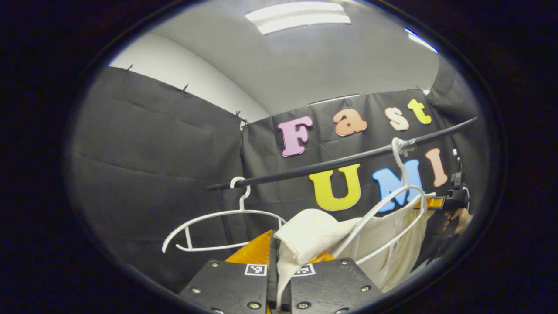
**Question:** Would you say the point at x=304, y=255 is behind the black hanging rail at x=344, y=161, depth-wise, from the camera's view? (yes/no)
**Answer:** no

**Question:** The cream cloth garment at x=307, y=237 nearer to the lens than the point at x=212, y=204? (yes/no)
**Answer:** yes

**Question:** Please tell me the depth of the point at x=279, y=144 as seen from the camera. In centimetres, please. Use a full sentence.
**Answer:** The range from the camera to the point at x=279, y=144 is 106.1 centimetres.

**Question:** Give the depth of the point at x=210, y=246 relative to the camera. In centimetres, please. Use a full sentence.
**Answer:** The distance between the lens and the point at x=210, y=246 is 57.2 centimetres.

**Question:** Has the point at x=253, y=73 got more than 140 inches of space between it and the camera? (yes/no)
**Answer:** no

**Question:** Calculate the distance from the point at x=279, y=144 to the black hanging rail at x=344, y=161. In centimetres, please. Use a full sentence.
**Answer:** Between the point at x=279, y=144 and the black hanging rail at x=344, y=161, the distance is 84.8 centimetres.

